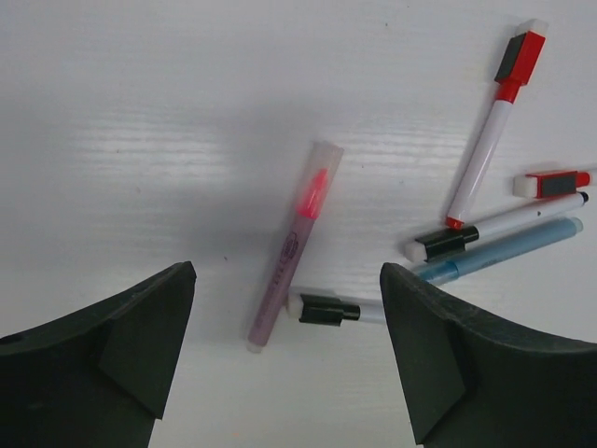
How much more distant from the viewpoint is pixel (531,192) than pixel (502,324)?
12.0 centimeters
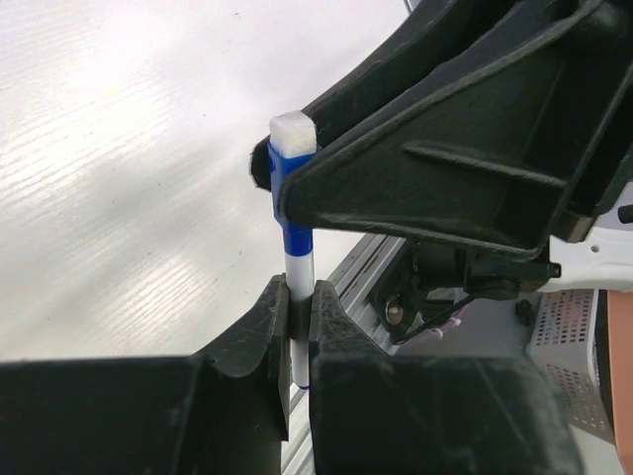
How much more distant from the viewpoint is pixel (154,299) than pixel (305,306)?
13.6 centimeters
